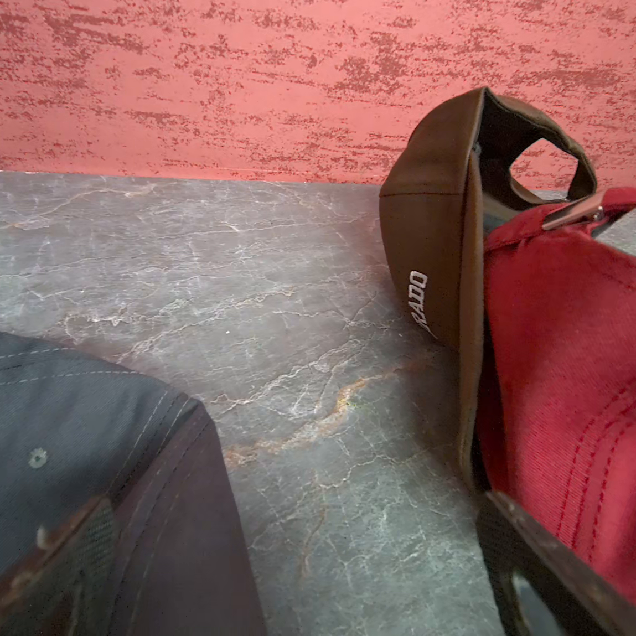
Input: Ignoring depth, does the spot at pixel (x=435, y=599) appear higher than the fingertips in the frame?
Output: no
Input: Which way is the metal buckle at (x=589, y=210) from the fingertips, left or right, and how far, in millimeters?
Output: 106 millimeters to the right
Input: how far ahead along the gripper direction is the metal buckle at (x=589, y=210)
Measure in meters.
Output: 0.071 meters
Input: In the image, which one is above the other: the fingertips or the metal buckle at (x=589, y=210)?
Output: the metal buckle at (x=589, y=210)
